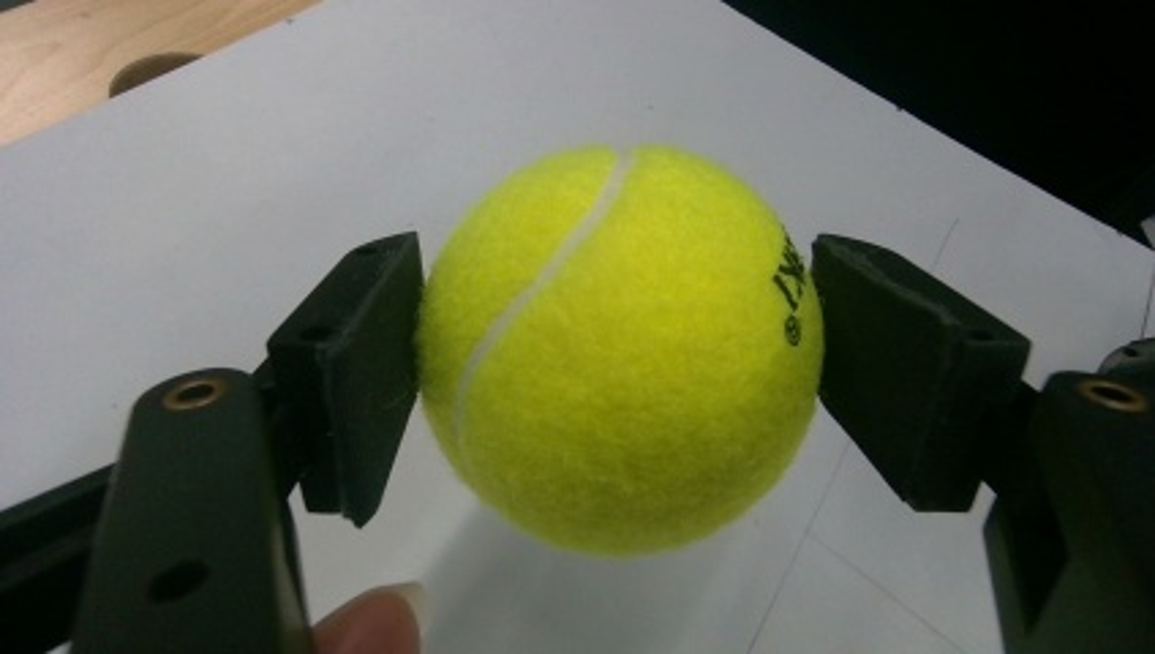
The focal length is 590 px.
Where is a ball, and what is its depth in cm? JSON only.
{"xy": [619, 350], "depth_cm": 8.2}
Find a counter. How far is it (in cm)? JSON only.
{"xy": [189, 216], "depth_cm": 20.9}
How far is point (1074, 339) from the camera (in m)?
0.259
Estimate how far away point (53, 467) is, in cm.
16.0
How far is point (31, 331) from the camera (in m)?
0.178
